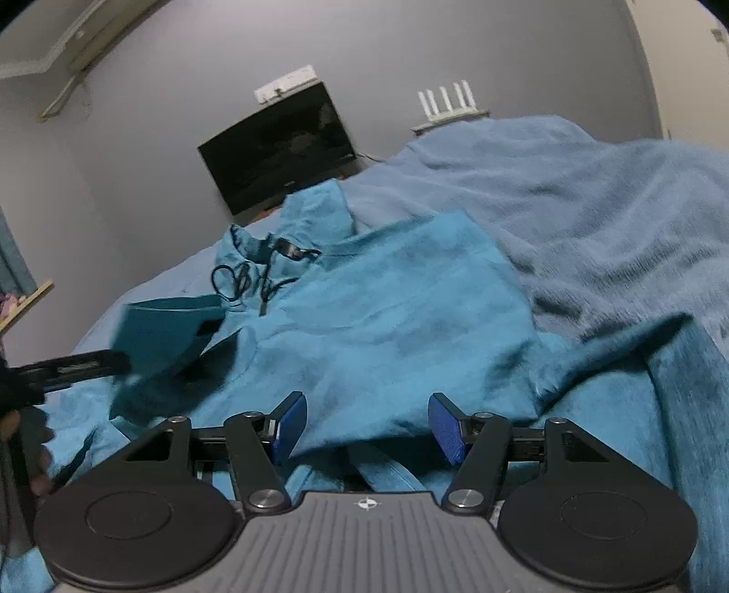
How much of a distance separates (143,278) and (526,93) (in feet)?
9.57

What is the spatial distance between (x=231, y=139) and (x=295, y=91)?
0.45m

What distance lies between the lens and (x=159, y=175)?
5.941 ft

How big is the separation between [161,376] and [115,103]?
7.956 feet

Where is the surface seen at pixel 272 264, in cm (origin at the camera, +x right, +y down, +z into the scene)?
(-15.6, -8.4, 55.0)

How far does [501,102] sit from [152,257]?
99.78 inches

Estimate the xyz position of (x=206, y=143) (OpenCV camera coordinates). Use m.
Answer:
(-0.891, -0.956, 1.575)

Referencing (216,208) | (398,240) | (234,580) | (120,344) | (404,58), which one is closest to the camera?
(234,580)

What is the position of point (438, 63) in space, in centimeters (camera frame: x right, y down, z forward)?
(40.1, -139.7, 148.6)

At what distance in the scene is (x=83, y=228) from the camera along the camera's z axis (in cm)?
173.2

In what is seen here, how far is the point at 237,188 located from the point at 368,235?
1.60 metres

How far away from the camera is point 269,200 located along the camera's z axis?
182.4cm

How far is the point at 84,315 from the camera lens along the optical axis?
1669mm

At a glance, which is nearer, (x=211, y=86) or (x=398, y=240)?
(x=398, y=240)

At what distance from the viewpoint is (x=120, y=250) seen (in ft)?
6.77

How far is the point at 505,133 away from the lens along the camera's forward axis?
0.60 metres

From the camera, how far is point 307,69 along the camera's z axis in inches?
60.07

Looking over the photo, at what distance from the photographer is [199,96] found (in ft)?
5.15

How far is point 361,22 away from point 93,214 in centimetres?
222.1

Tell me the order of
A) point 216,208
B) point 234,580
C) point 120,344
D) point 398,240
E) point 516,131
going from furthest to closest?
point 216,208, point 516,131, point 398,240, point 120,344, point 234,580

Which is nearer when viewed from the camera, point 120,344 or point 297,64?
point 120,344

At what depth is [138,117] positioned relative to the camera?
5.199 feet
